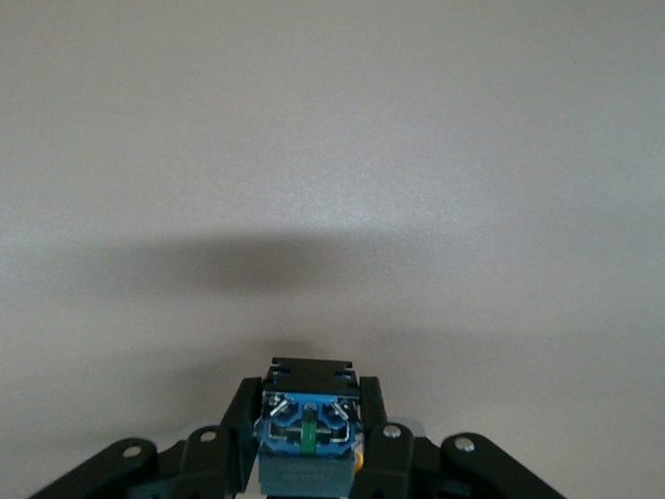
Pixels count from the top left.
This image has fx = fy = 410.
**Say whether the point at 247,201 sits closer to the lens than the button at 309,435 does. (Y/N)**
N

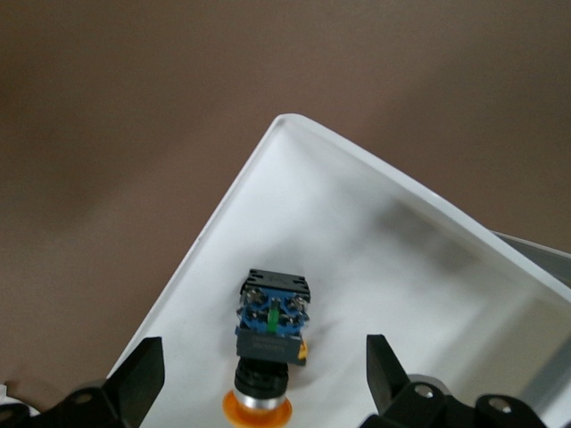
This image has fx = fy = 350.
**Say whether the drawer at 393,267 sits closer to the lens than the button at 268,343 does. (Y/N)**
N

